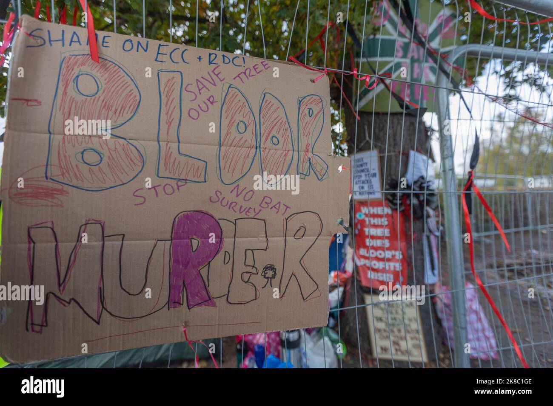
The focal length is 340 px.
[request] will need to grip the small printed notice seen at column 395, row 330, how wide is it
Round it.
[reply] 0.4 meters
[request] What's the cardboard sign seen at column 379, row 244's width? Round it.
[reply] 0.4 meters
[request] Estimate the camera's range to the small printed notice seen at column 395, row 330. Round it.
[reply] 2.5 meters
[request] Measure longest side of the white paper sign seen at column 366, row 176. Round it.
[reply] 0.3 meters
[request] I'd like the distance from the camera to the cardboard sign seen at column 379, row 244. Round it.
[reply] 2.5 meters
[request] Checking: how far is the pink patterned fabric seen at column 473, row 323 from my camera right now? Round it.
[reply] 2.6 meters
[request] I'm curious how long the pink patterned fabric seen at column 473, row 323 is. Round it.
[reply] 0.7 meters
